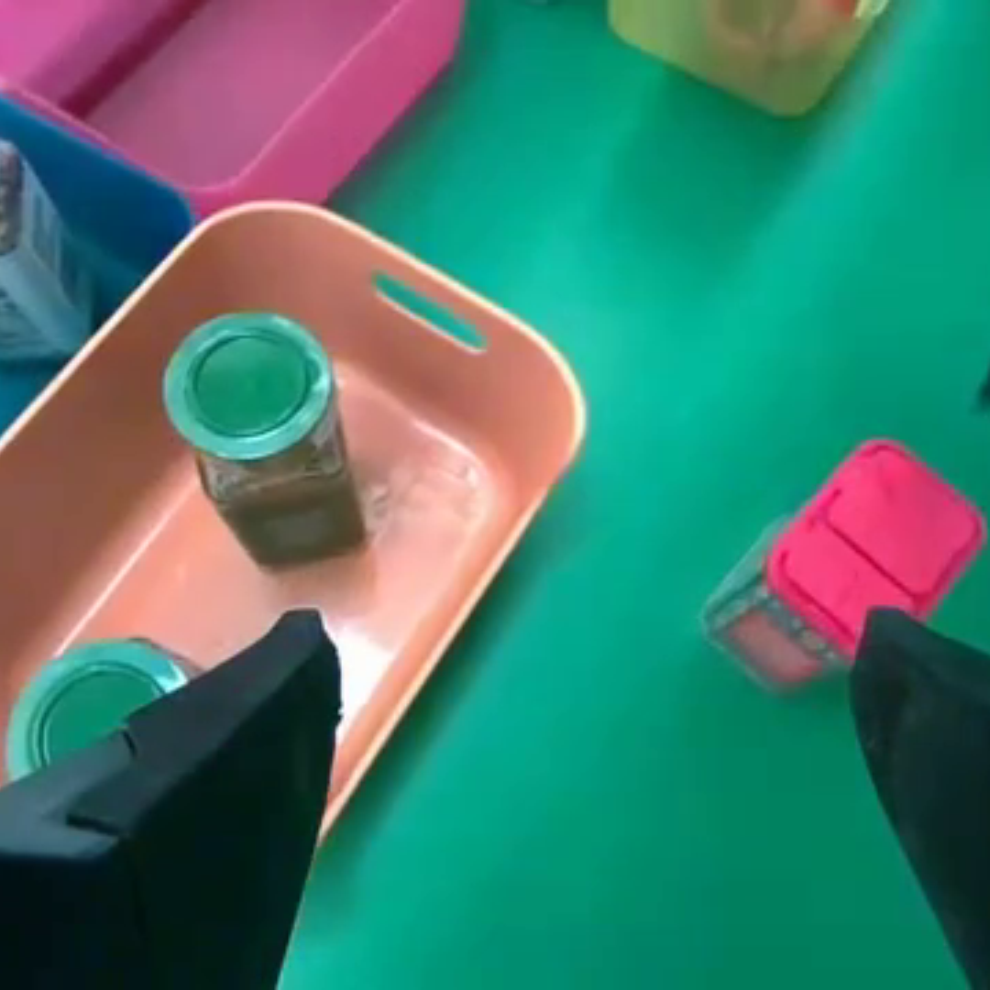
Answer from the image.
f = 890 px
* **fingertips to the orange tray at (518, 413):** 21.7 centimeters
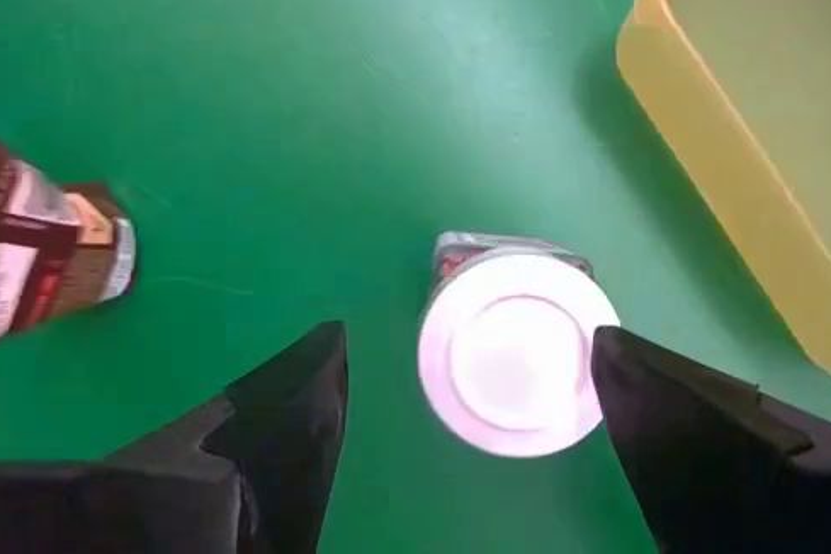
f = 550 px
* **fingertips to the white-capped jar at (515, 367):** 1.1 centimeters
